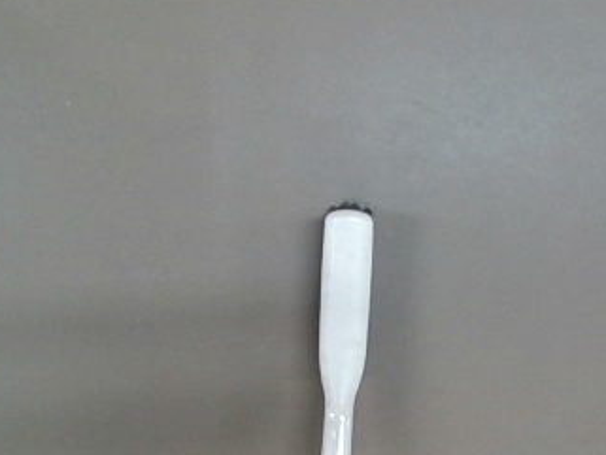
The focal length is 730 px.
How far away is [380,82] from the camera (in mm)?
612

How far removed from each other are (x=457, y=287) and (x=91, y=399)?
32.9 centimetres

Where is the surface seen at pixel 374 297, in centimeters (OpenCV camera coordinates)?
(6.2, 6.0, 62.2)

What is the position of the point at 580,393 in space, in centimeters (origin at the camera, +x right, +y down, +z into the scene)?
(24.5, 14.7, 61.3)

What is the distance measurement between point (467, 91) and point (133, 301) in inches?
13.03

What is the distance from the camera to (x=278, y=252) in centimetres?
62.6

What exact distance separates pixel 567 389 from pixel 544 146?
214 mm

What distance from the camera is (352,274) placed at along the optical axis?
0.57 meters

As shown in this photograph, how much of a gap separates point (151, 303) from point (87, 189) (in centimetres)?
10.7

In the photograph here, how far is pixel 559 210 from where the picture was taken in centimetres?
60.6

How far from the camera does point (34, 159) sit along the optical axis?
637 mm

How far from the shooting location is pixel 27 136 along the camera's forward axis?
63.6 cm

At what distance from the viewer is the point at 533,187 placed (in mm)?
607

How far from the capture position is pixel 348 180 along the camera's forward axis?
2.028 feet

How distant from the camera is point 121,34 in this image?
62.5cm

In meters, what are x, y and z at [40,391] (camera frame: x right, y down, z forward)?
(-0.223, 0.142, 0.648)

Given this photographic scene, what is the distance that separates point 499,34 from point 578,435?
0.35 metres

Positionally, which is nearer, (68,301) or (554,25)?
(554,25)

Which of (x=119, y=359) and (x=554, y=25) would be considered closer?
(x=554, y=25)

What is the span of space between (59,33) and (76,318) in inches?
9.15
